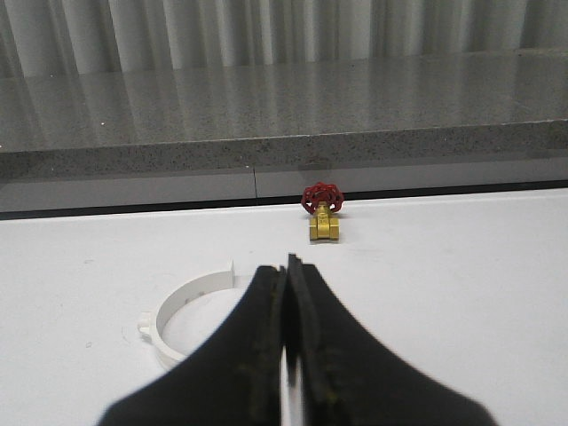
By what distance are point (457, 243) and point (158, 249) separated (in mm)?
337

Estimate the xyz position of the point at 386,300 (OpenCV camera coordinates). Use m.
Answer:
(0.093, 0.098, 0.400)

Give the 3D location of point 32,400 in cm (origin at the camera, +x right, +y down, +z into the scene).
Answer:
(-18.7, 15.3, 32.3)

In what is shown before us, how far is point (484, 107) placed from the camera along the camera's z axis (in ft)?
1.998

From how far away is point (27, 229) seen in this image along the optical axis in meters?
0.576

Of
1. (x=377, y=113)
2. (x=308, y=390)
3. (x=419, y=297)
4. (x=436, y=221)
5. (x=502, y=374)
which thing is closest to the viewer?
(x=308, y=390)

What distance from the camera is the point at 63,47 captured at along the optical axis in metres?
1.150

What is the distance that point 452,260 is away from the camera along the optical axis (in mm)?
450

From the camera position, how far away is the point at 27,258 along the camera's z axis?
1.668 feet

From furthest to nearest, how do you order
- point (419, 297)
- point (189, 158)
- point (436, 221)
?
1. point (189, 158)
2. point (436, 221)
3. point (419, 297)

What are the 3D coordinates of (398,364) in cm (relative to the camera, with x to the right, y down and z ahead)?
(1.9, 2.8, 7.3)

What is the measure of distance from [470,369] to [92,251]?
414 mm

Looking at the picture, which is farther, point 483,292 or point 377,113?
point 377,113

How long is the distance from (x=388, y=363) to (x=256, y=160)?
503 millimetres

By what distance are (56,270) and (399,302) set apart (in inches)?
14.44

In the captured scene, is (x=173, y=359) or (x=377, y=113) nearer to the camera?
(x=173, y=359)

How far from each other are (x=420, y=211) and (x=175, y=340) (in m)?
0.333

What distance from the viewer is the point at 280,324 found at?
0.091 m

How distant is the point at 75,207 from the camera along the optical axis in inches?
23.81

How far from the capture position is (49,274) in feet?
1.558

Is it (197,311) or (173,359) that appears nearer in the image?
(173,359)

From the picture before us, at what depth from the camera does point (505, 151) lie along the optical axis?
55.2 centimetres

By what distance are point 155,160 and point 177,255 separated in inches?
5.63
